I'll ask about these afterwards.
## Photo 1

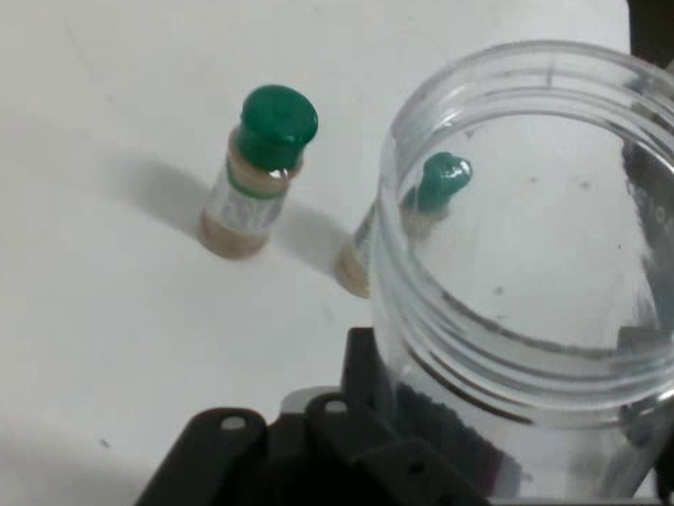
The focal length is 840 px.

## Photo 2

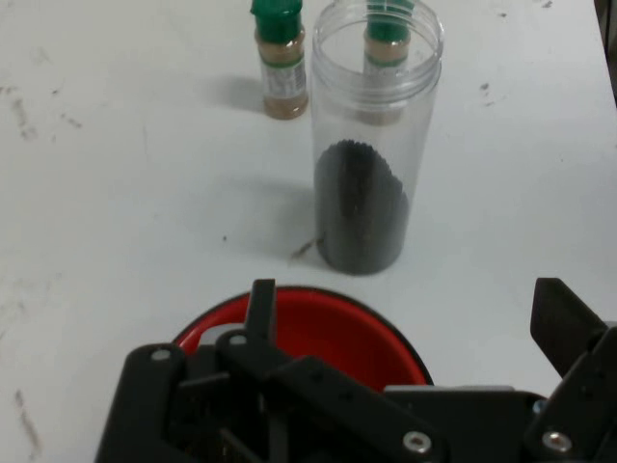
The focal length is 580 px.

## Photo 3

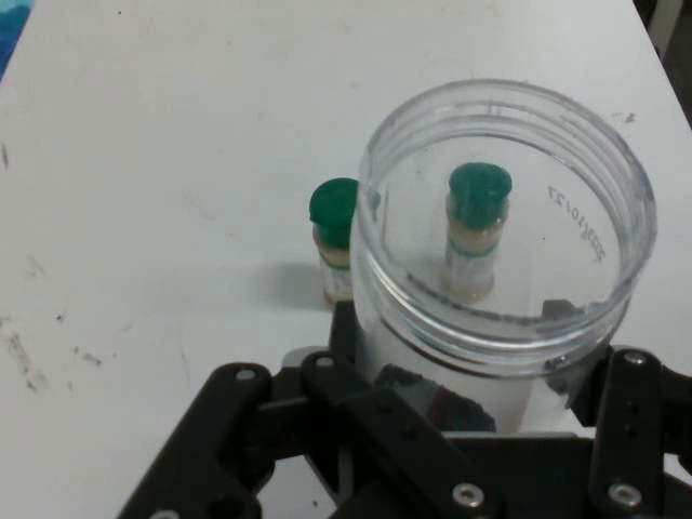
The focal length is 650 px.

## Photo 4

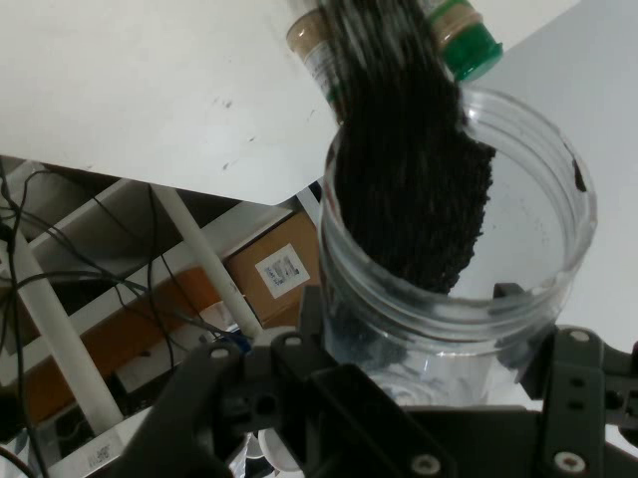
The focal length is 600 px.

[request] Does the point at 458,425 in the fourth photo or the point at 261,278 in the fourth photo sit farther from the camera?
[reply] point at 261,278 in the fourth photo
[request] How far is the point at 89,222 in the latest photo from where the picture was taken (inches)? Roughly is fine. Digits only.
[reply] 53
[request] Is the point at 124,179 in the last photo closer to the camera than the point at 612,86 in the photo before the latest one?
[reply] no
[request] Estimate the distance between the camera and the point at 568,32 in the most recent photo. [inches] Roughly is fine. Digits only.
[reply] 35
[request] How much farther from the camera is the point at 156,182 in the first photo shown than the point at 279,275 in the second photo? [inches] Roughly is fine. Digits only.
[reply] 3
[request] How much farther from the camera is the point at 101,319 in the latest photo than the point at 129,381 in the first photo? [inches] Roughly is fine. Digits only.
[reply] 34
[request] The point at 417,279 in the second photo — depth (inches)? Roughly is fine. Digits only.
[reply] 16
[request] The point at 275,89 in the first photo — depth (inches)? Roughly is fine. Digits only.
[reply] 16
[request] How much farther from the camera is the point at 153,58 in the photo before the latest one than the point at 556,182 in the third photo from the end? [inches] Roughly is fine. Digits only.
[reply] 7
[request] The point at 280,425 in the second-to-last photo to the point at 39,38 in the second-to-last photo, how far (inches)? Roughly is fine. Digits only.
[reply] 25
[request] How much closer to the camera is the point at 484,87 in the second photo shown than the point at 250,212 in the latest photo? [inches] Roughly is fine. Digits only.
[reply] 30
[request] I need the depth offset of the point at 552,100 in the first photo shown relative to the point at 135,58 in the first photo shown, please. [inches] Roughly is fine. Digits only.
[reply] -14
